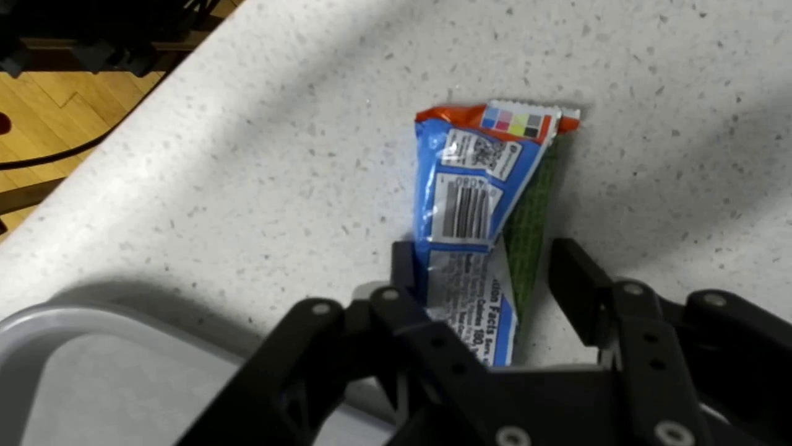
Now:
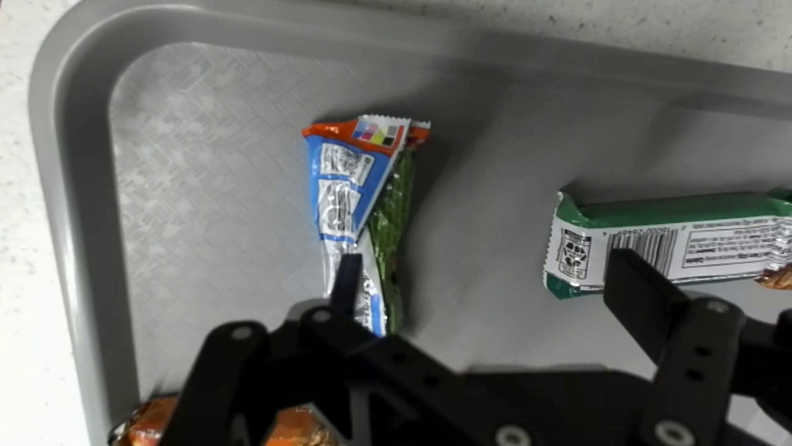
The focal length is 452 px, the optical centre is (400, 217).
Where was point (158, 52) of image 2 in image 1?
[109, 336]
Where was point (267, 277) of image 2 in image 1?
out of view
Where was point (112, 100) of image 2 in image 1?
[53, 355]
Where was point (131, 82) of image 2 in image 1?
[76, 348]
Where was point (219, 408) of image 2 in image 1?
on the gripper
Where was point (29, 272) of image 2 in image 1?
out of view
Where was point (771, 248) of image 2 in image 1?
out of view
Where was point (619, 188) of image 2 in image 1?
out of view
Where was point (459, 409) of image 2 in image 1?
on the gripper
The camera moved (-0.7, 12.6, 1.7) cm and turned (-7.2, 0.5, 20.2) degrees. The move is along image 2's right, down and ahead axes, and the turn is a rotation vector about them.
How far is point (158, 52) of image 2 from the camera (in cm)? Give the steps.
In image 1: (109, 336)
Lens distortion: small
With the camera's turn undone = (109, 336) rotated by (7.2, -0.5, -20.2) degrees = (162, 368)
Parallax in y = 368 - 52 = 316 px
Pixels from centre = 368 - 217 = 151 px
Depth = (focal length * move down - pixels from centre * move ahead) / parallax = (452 * 12.6 - 151 * 1.7) / 316 = (5695.2 - 256.7) / 316 = 5438.5 / 316 = 17.2 cm
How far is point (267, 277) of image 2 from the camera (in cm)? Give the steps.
In image 1: out of view, so can't triangulate
Depth by eye: about 21.9 cm
